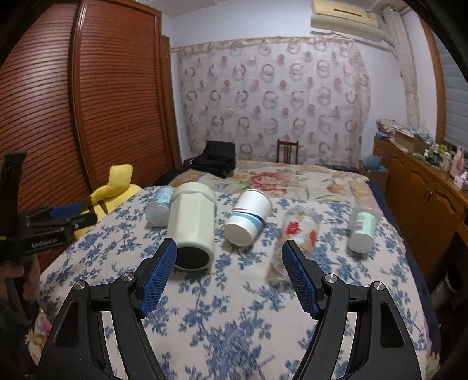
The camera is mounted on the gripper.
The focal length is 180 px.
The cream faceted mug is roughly 7.0 centimetres across.
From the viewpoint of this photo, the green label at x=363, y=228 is 23.0 centimetres away.
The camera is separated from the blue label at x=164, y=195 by 36.0 centimetres.
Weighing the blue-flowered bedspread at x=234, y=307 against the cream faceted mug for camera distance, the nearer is the blue-flowered bedspread.
